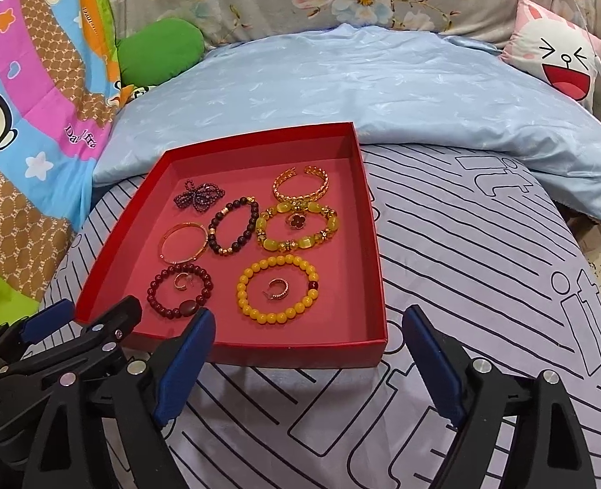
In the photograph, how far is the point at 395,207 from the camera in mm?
244

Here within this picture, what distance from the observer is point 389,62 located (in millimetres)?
484

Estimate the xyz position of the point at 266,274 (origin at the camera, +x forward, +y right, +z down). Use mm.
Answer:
(220, -28, 24)

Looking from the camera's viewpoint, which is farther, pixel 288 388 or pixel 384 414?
pixel 288 388

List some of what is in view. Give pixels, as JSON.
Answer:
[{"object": "red tray", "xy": [373, 252]}, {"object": "orange bracelet", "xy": [279, 289]}, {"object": "dark red bracelet", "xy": [179, 292]}]

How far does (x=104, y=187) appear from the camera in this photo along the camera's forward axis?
0.384m

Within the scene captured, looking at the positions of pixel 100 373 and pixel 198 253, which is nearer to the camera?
pixel 100 373

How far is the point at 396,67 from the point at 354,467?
2.048 feet

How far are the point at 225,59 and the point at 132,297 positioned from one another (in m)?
0.858

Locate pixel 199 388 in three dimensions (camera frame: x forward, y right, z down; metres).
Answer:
(0.165, -0.073, 0.103)

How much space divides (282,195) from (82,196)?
36.8 cm

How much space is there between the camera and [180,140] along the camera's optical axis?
34.4 cm

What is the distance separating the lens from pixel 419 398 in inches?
5.49

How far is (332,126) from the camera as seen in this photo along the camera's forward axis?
0.278 m

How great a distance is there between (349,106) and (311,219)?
0.193m

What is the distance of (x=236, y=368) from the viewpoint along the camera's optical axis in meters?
0.173

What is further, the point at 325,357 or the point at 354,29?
the point at 354,29

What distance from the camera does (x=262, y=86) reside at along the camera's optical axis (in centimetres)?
44.5
